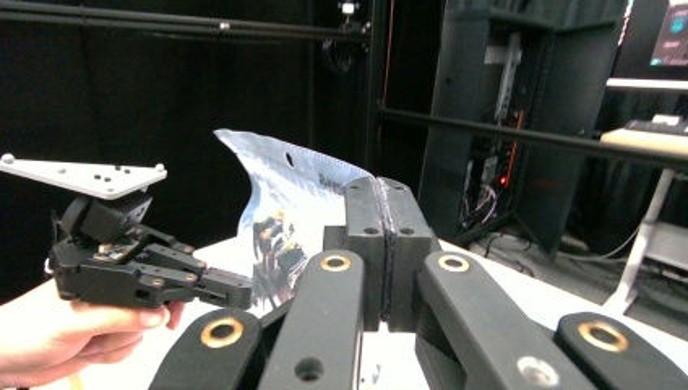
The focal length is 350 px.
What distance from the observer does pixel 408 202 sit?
94 mm

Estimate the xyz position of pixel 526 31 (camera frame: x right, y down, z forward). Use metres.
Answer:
(0.928, -0.825, 1.775)

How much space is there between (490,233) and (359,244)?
2.23 meters

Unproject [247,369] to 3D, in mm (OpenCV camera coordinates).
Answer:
(-14, 25, 50)

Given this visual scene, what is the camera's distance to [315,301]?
0.199 feet

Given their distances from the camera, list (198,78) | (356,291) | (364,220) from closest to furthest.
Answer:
(356,291) → (364,220) → (198,78)

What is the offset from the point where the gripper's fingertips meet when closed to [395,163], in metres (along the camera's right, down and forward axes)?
(0.240, -0.157, 1.592)

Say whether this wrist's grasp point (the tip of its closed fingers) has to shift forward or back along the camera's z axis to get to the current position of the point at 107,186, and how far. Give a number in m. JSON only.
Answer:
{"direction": "forward", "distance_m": 0.127}

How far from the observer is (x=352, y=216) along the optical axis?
88mm

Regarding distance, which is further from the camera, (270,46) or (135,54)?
(270,46)

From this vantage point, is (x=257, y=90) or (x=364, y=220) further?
(x=257, y=90)

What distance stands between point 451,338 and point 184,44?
1276mm

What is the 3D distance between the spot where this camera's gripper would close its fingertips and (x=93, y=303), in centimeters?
23.8

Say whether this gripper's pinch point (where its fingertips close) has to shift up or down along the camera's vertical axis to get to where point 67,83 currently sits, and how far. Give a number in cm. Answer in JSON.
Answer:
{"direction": "up", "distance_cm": 30.4}

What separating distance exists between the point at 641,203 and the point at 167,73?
2081 millimetres

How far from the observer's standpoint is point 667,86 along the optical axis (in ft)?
4.12

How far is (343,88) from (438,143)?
1.668 feet

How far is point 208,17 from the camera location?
1140mm

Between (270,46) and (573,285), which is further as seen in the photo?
(573,285)

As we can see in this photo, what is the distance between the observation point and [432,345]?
0.248ft

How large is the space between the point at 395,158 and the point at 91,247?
59.96 inches

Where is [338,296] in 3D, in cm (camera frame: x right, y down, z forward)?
(-0.1, 1.8, 6.2)

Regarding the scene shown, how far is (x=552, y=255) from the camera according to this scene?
1.59 meters

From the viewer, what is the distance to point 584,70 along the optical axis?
4.607ft

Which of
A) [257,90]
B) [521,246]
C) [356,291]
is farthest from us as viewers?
[521,246]

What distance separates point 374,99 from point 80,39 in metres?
1.08

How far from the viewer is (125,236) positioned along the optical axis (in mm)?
271
